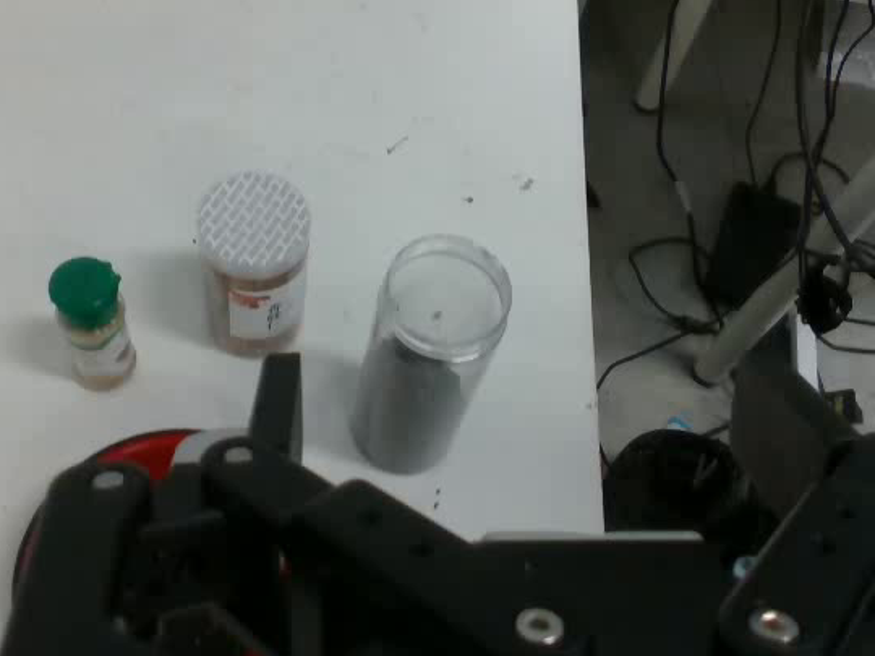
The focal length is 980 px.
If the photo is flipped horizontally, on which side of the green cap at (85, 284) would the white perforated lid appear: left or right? left
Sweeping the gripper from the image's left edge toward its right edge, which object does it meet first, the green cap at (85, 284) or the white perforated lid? the green cap
